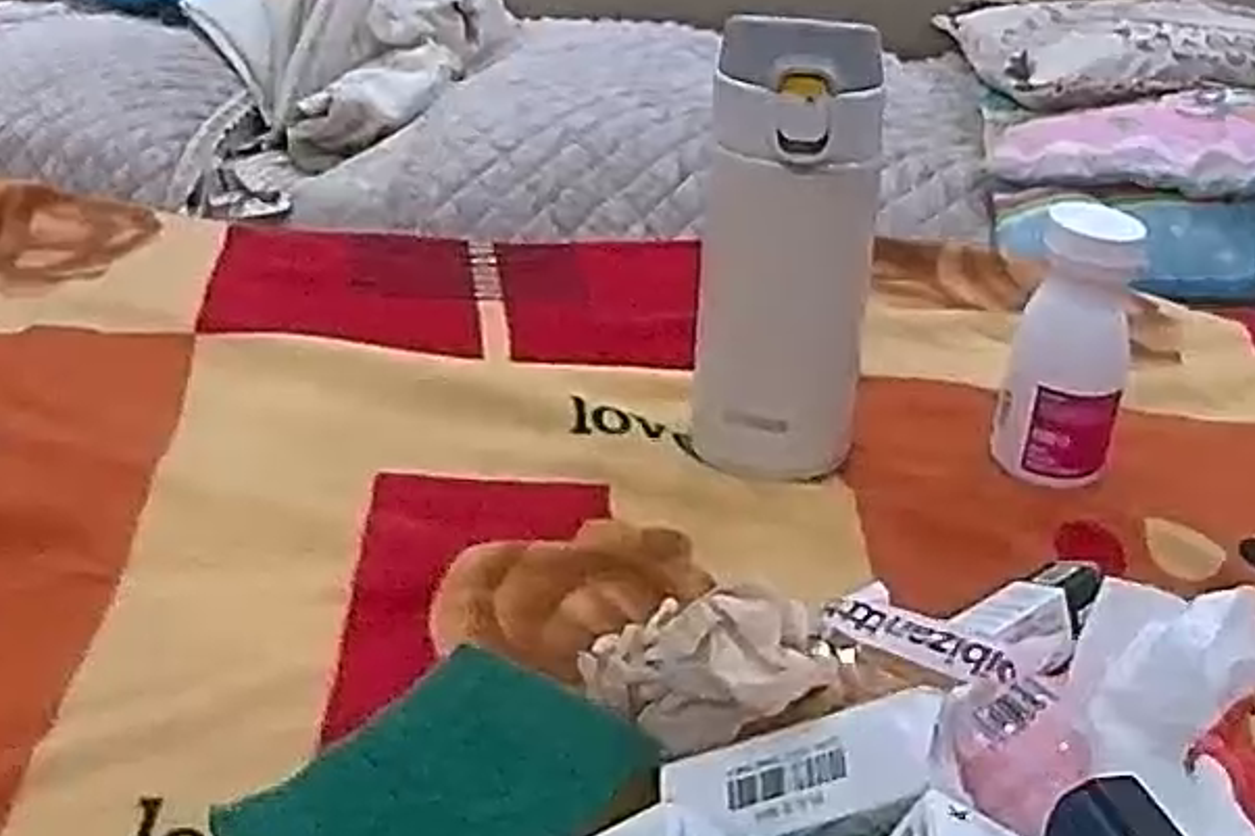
Question: If the hand sits mid-frame, which side of it, right or left, has less room to spare because of the white pill bottle at (1062, 372)?
Answer: right

Question: If the arm carries something sideways from the beige thermos to the white pill bottle at (1062, 372), which direction does it move across the picture, left or right?
Answer: right

